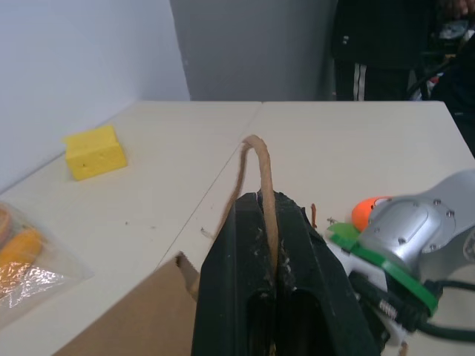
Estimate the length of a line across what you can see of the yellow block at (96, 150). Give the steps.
Real span ≈ 9.6 cm
Opposite edges: (66, 160), (119, 144)
Span in pixels = sqrt((119 - 66)^2 + (160 - 144)^2) = 55 px
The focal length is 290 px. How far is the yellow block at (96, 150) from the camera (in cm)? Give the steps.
Depth = focal length * real span / span in pixels = 290 * 9.6 / 55 = 50.6 cm
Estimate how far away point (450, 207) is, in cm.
20.2
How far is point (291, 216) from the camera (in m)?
0.07
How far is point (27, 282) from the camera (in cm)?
34.0
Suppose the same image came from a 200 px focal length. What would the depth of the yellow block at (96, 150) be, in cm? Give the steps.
Depth = focal length * real span / span in pixels = 200 * 9.6 / 55 = 34.9 cm
